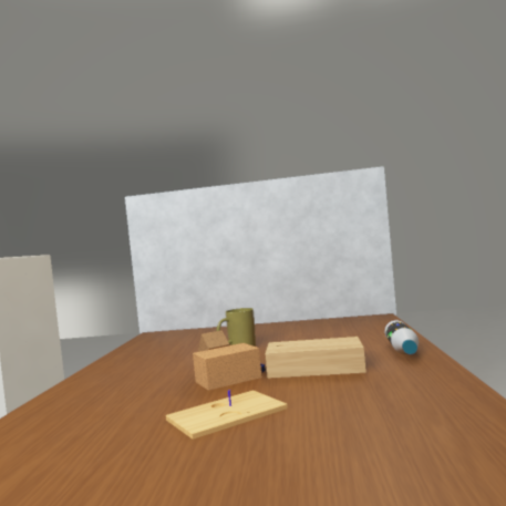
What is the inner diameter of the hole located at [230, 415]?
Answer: 0.036m
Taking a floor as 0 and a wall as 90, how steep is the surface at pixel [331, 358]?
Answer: 90°
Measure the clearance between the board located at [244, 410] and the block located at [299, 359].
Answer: 0.106m
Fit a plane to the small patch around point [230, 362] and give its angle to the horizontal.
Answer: 90°
